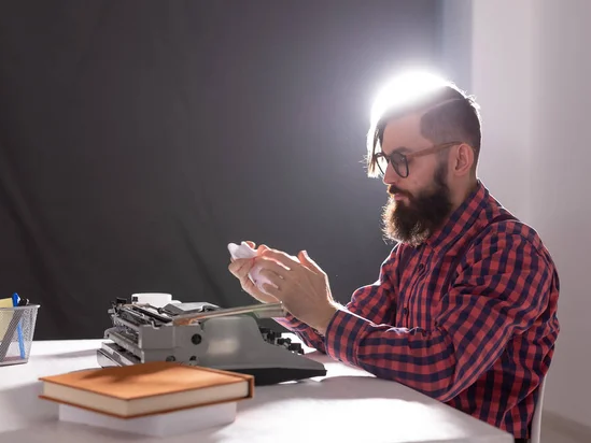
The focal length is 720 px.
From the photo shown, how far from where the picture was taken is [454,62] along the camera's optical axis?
10.5 ft

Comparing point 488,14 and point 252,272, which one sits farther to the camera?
point 488,14

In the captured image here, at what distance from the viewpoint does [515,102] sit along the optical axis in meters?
2.96

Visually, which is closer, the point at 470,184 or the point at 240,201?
the point at 470,184

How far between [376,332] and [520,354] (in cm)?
31

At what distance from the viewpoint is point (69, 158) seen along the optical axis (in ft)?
9.51

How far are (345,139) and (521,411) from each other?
197 centimetres

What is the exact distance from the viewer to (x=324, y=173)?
319 centimetres

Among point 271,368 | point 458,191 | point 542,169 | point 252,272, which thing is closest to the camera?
point 271,368

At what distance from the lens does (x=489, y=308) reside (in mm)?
1289

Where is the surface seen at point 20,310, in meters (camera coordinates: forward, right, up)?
(1.34, -0.51, -0.17)

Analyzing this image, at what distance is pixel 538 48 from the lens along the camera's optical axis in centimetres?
290

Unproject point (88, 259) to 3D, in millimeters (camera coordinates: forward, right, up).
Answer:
(2917, -838, -155)

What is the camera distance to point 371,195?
3.26 metres

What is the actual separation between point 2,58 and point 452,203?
202cm

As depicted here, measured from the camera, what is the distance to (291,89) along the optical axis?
3162mm

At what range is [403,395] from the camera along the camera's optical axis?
1.11 m

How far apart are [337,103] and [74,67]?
113 centimetres

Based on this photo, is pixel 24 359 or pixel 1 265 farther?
pixel 1 265

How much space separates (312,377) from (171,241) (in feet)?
6.20

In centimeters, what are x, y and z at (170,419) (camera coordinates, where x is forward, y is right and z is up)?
(83, -14, -23)

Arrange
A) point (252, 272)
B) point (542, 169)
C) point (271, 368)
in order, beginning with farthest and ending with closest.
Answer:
1. point (542, 169)
2. point (252, 272)
3. point (271, 368)

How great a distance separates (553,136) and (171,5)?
1626 millimetres
